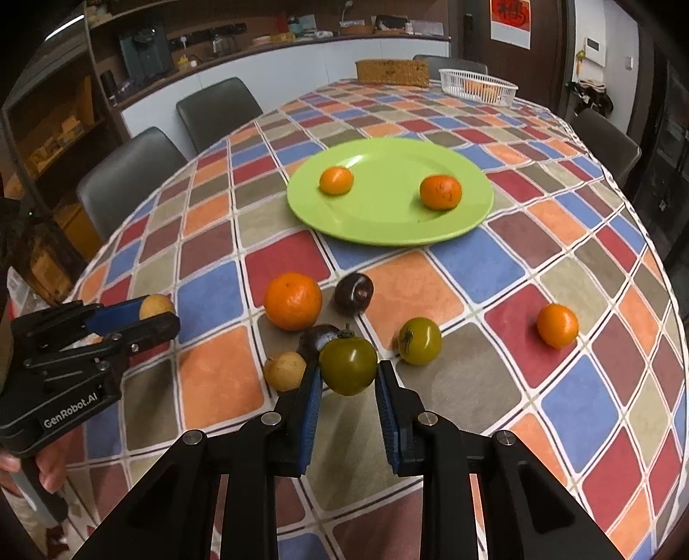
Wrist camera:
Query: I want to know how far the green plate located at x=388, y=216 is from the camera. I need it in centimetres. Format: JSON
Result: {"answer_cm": 24.1}
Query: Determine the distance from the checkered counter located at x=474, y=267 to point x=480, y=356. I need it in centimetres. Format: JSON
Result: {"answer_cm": 7.8}
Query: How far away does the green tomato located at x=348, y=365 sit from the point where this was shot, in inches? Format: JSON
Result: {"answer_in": 4.3}
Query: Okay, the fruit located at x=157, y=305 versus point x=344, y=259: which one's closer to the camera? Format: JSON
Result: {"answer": "fruit located at x=157, y=305"}
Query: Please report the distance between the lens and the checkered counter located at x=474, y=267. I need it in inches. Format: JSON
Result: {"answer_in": 8.0}
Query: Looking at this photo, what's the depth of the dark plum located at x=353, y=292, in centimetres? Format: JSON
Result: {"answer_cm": 17.5}
